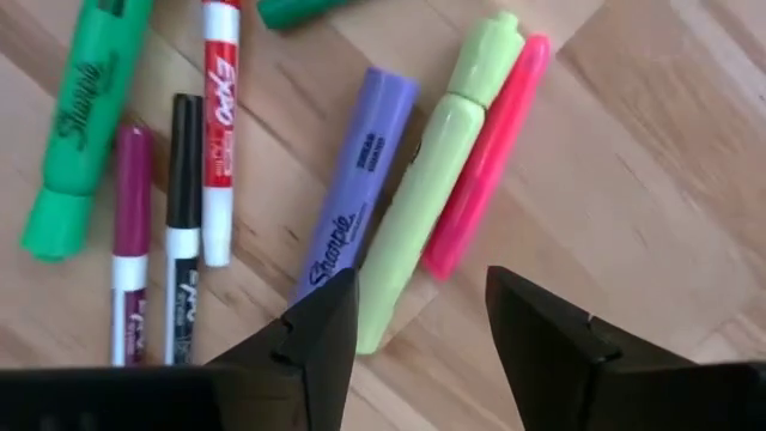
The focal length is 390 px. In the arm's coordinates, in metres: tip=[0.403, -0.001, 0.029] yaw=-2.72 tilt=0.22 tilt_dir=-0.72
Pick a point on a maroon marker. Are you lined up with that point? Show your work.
Maroon marker: at (129, 240)
Where the gripper would land: (427, 256)
Gap right in the image ≈ -0.108 m
Gap up in the image ≈ 0.004 m
Image right, in the arm's axes = (cos(yaw), sin(yaw)) = (cos(-2.72), sin(-2.72)) = (-0.912, -0.409)
Image up, in the arm's axes = (-sin(yaw), cos(yaw)) = (0.409, -0.912)
Move = gap right × image right + gap up × image up = -0.108 × (-0.912, -0.409) + 0.004 × (0.409, -0.912) = (0.100, 0.041) m
Goal = tip + move = (0.403, -0.001) + (0.100, 0.041) = (0.503, 0.040) m
Distance to move = √(0.100² + 0.041²) = 0.108 m
Lined up (within 0.02 m)? 0.108 ≥ 0.02, so no
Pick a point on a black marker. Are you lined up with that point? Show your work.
Black marker: at (181, 222)
Where the gripper would land: (427, 256)
Gap right in the image ≈ -0.087 m
Gap up in the image ≈ 0.012 m
Image right, in the arm's axes = (cos(yaw), sin(yaw)) = (cos(-2.72), sin(-2.72)) = (-0.912, -0.409)
Image up, in the arm's axes = (-sin(yaw), cos(yaw)) = (0.409, -0.912)
Move = gap right × image right + gap up × image up = -0.087 × (-0.912, -0.409) + 0.012 × (0.409, -0.912) = (0.084, 0.025) m
Goal = tip + move = (0.403, -0.001) + (0.084, 0.025) = (0.487, 0.024) m
Distance to move = √(0.084² + 0.025²) = 0.088 m
Lined up (within 0.02 m)? 0.088 ≥ 0.02, so no
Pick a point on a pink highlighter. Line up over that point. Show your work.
Pink highlighter: at (486, 156)
Where the gripper would land: (427, 256)
Gap right in the image ≈ 0.018 m
Gap up in the image ≈ 0.035 m
Image right, in the arm's axes = (cos(yaw), sin(yaw)) = (cos(-2.72), sin(-2.72)) = (-0.912, -0.409)
Image up, in the arm's axes = (-sin(yaw), cos(yaw)) = (0.409, -0.912)
Move = gap right × image right + gap up × image up = 0.018 × (-0.912, -0.409) + 0.035 × (0.409, -0.912) = (-0.002, -0.039) m
Goal = tip + move = (0.403, -0.001) + (-0.002, -0.039) = (0.401, -0.040) m
Distance to move = √((-0.002)² + (-0.039)²) = 0.039 m
Lined up before the move (within 0.02 m)? 0.039 ≥ 0.02, so no
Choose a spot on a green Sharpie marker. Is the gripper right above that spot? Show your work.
Green Sharpie marker: at (81, 126)
Where the gripper would land: (427, 256)
Gap right in the image ≈ -0.115 m
Gap up in the image ≈ 0.044 m
Image right, in the arm's axes = (cos(yaw), sin(yaw)) = (cos(-2.72), sin(-2.72)) = (-0.912, -0.409)
Image up, in the arm's axes = (-sin(yaw), cos(yaw)) = (0.409, -0.912)
Move = gap right × image right + gap up × image up = -0.115 × (-0.912, -0.409) + 0.044 × (0.409, -0.912) = (0.123, 0.007) m
Goal = tip + move = (0.403, -0.001) + (0.123, 0.007) = (0.526, 0.006) m
Distance to move = √(0.123² + 0.007²) = 0.123 m
Lined up (within 0.02 m)? 0.123 ≥ 0.02, so no
